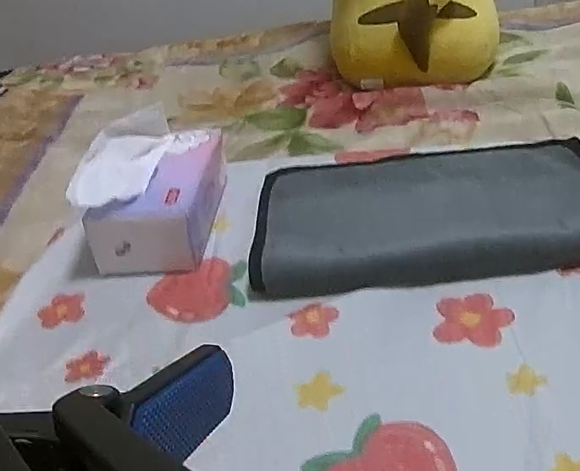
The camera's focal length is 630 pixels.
Pixel 562,69 is how far from pixel 422,300 in m?
Answer: 0.546m
How far is pixel 548,78 from me, looking through this camera in m?
Answer: 0.773m
How far away from the viewer does pixel 307,32 sit in m?
Answer: 1.025m
Are the camera and pixel 212,180 separated by more than 0.28m? (yes/no)
Answer: yes
Please tell me the depth of pixel 562,69 as seen from the camera. I need it in m.
Answer: 0.802m
Looking at this photo, what's the depth of pixel 73,1 in m?
Answer: 1.770m
How far does pixel 422,300 lie from the point of view of this shot in m?
Answer: 0.430m
How far does the camera sit from pixel 2,109 in m?
Answer: 0.860m
